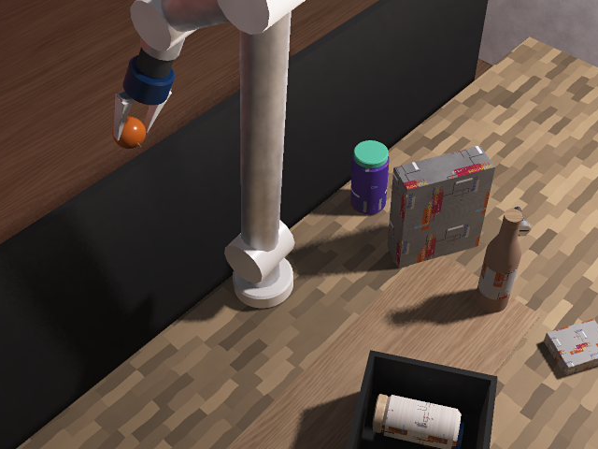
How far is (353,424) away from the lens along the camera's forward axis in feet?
3.66

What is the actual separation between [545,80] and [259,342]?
992mm

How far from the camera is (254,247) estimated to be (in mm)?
1311

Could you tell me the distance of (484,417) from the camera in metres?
1.15

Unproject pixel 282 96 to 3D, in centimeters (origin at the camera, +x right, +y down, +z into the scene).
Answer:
(-2.3, -17.7, 105.6)

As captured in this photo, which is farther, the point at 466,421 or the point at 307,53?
the point at 307,53

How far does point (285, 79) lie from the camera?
3.405 feet

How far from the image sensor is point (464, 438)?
1.22 meters

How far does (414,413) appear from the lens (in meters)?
1.13

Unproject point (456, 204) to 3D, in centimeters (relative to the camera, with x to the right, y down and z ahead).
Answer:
(28.5, -3.6, 137.2)

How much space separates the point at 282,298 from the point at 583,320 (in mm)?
550

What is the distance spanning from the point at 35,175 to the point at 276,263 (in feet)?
4.89

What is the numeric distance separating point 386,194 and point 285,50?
1.988ft

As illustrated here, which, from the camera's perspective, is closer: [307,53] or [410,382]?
[410,382]

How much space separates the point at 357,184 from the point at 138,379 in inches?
21.70

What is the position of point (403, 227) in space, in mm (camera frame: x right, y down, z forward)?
(189, 6, 1372)

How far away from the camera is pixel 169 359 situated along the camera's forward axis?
134.3 cm

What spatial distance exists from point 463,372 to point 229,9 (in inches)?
25.17

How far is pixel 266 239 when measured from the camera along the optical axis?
129.5 cm

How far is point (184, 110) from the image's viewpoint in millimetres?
2762
